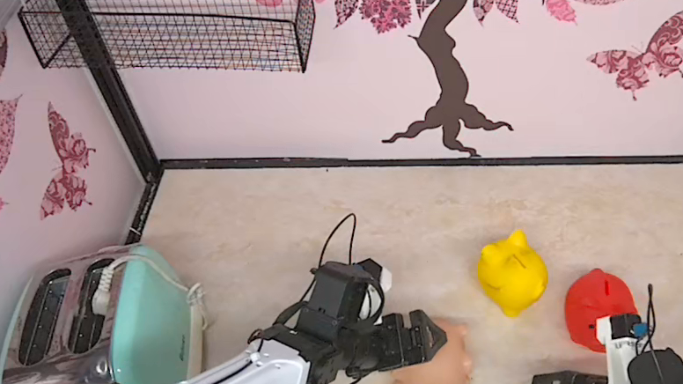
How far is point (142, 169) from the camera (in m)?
1.235
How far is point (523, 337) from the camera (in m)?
1.007
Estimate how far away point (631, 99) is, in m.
1.204
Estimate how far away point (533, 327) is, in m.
1.007
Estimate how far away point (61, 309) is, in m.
0.808
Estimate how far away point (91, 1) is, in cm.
97.6
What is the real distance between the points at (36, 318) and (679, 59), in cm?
108.5
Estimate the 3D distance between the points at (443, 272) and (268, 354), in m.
0.491
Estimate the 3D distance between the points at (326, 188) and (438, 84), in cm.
28.5
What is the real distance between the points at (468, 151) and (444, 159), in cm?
5.3
